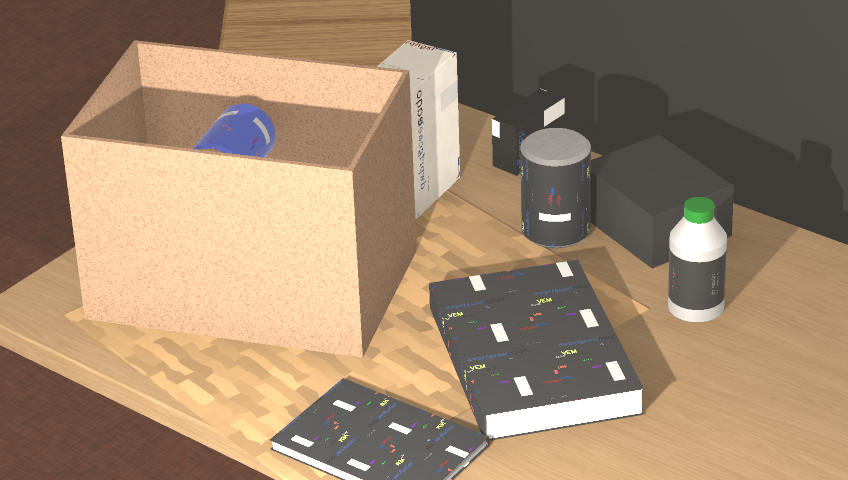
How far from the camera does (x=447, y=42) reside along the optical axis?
10.142ft

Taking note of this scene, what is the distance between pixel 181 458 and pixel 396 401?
4.240 feet

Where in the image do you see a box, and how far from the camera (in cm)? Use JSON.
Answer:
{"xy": [652, 195], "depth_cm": 265.2}

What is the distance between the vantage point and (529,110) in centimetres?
281.2

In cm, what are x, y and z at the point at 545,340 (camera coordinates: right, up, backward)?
(12.0, -9.9, -249.3)

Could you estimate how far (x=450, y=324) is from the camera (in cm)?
252.2

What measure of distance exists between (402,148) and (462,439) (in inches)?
13.56

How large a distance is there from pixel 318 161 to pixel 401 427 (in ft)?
1.21

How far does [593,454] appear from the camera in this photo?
2.39m

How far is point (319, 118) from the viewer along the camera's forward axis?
2629 millimetres

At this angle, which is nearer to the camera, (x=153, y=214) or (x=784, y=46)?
(x=153, y=214)

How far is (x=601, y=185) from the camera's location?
268.5cm

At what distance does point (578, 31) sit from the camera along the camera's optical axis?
9.663 feet

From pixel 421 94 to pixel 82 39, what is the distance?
7.221 feet

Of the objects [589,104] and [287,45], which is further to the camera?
[287,45]

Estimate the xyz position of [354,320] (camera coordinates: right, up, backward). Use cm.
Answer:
(-6.9, -8.0, -251.1)

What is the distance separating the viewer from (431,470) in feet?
7.74
